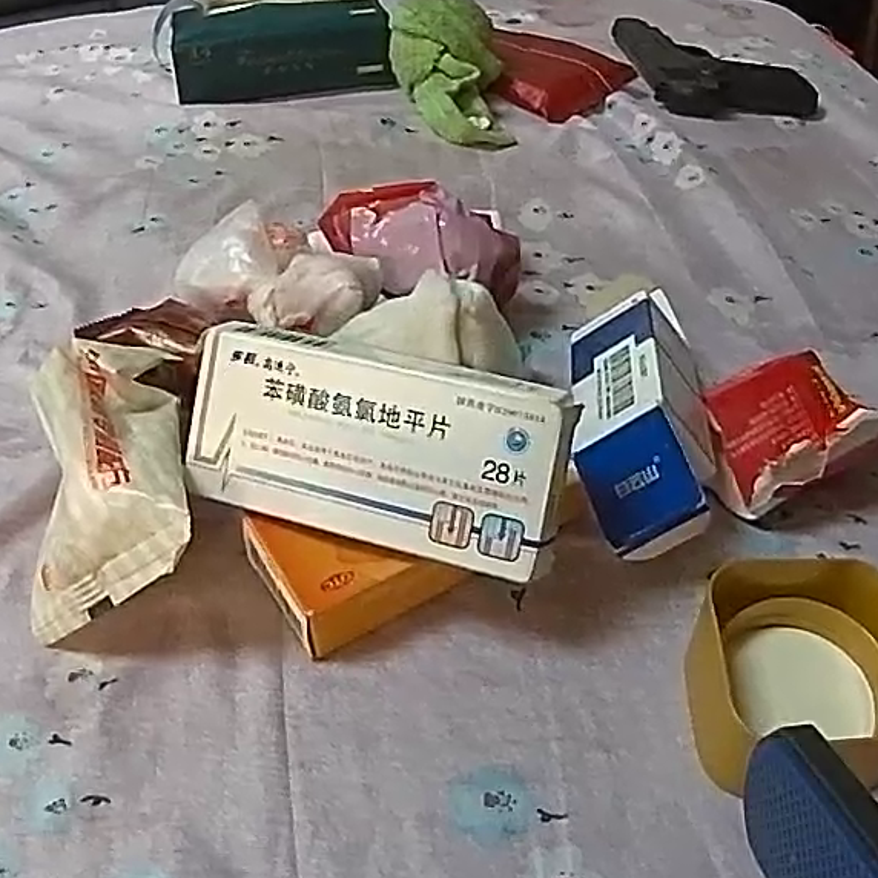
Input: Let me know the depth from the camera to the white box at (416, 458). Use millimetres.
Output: 256 millimetres
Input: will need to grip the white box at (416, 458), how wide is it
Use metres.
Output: 0.052 metres
